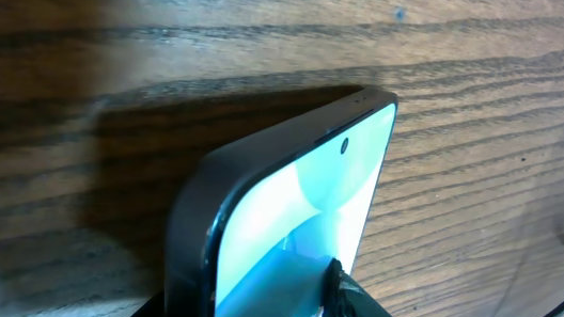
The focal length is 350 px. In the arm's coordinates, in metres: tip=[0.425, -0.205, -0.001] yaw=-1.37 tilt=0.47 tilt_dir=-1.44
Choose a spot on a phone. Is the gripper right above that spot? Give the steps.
Phone: pixel (271, 206)
Spot straight below the gripper: (261, 287)
Error right in the picture ≈ -0.006 m (measured parallel to the ground, though from here the point appears right of the landing spot)
Error up in the picture ≈ 0.039 m
Picture right, in the arm's axes = (cos(yaw), sin(yaw)) = (cos(-1.37), sin(-1.37)) = (0.199, -0.980)
Picture up, in the arm's axes = (-sin(yaw), cos(yaw)) = (0.980, 0.199)
Move = error right × picture right + error up × picture up = -0.006 × (0.199, -0.980) + 0.039 × (0.980, 0.199) = (0.037, 0.014) m
Goal = tip + move = (0.425, -0.205) + (0.037, 0.014) = (0.462, -0.191) m
Length of the move = √(0.037² + 0.014²) = 0.040 m
Lined up (within 0.02 m)? 0.040 ≥ 0.02, so no
